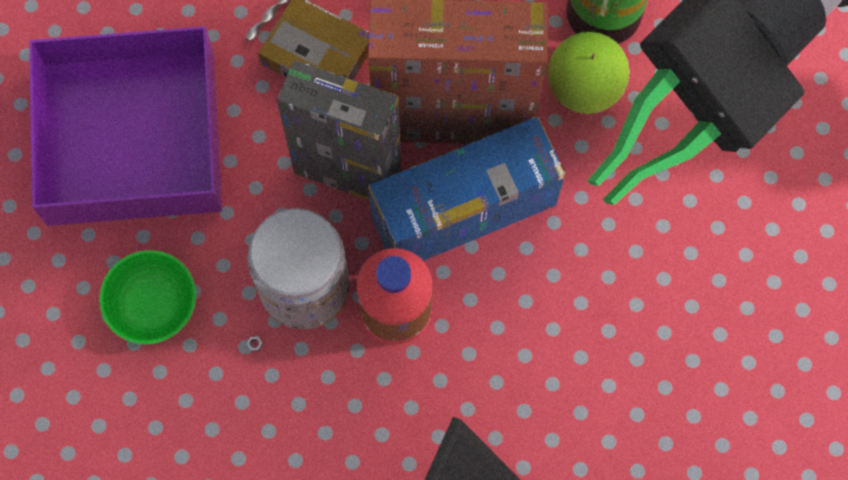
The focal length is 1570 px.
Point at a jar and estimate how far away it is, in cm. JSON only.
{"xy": [299, 268], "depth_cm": 136.2}
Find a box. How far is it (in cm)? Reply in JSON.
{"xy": [315, 41], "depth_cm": 152.5}
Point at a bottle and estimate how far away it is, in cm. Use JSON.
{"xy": [395, 295], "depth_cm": 136.2}
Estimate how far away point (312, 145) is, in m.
1.41
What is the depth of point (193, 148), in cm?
152.1
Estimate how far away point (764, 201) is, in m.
1.51
